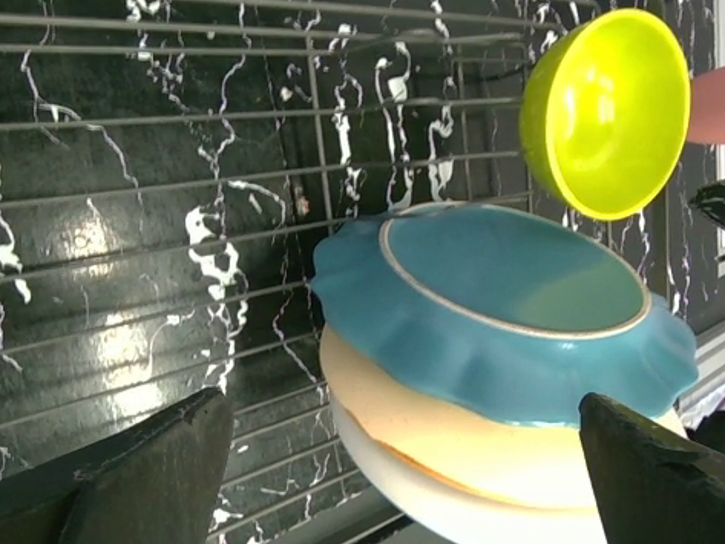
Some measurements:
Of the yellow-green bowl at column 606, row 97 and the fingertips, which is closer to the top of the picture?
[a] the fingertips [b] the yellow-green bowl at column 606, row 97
b
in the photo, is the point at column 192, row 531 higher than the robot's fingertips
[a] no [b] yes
a
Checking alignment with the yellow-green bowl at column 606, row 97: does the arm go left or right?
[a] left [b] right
b
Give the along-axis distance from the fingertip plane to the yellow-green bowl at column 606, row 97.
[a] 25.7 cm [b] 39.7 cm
a
